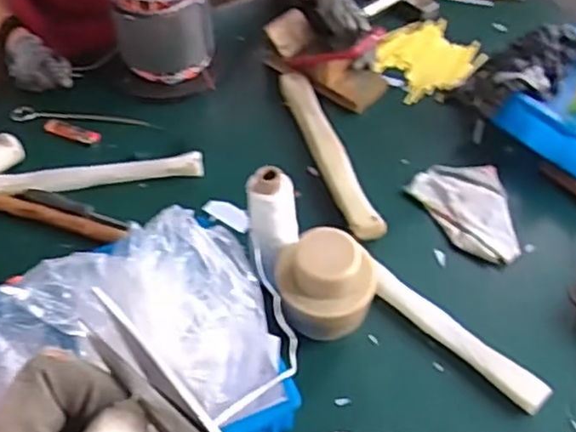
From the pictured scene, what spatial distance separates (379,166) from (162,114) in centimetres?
37.9

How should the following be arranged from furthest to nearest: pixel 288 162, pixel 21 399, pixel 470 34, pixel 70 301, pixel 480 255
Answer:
pixel 470 34 → pixel 288 162 → pixel 480 255 → pixel 70 301 → pixel 21 399

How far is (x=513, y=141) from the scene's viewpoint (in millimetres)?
1045

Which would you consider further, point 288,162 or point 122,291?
point 288,162

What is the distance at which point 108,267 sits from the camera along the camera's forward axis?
2.314 feet

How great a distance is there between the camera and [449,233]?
911mm

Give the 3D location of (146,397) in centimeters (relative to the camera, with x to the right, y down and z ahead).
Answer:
(-5.1, 6.6, 24.0)

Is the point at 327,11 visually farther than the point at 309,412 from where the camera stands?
Yes

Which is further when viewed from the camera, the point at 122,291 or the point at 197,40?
the point at 197,40

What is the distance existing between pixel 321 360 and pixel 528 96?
501 millimetres

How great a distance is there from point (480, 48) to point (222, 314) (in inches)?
28.70

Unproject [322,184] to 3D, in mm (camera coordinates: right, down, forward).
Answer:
(50, -47, 992)

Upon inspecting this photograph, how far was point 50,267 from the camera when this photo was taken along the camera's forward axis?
2.283ft

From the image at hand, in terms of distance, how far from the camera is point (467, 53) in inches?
46.16

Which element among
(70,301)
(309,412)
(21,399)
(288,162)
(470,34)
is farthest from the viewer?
(470,34)

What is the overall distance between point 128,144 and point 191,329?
43.0 centimetres

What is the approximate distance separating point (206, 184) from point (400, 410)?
16.77 inches

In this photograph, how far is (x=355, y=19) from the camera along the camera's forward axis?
3.547 feet

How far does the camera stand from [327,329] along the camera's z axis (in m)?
0.75

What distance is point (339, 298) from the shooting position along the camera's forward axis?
73.8 cm

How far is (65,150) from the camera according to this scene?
3.396 ft

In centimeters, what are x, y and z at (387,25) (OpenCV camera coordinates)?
(17.9, -34.3, 121.3)

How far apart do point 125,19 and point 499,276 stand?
0.67 m
